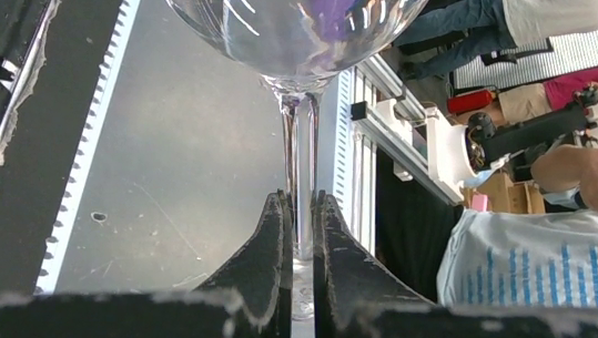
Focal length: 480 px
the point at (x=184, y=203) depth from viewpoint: 0.428 meters
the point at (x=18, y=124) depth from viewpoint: 0.320 meters
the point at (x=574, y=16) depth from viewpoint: 2.372 meters
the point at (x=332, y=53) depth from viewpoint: 0.092 meters
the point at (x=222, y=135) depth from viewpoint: 0.482 meters
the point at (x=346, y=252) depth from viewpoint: 0.094 meters
